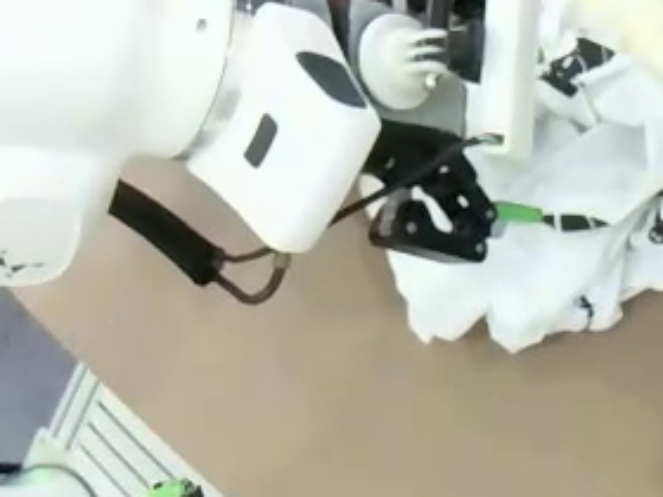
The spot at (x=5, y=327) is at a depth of 229.1 centimeters.
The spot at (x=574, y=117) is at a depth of 48.3 centimeters.
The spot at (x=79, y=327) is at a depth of 83.9 centimeters.
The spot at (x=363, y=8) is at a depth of 34.3 centimeters.
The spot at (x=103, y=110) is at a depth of 30.4 centimeters.
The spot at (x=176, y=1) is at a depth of 30.7 centimeters.
